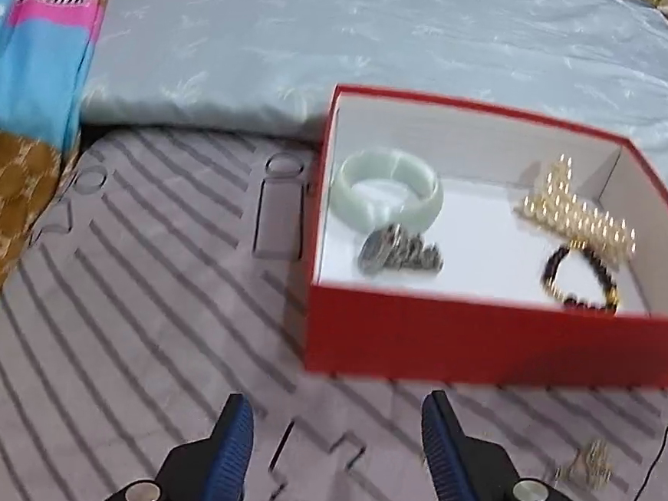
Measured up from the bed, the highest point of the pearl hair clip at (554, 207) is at 3.5 cm.
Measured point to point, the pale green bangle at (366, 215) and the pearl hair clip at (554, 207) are 13.5 cm apart.
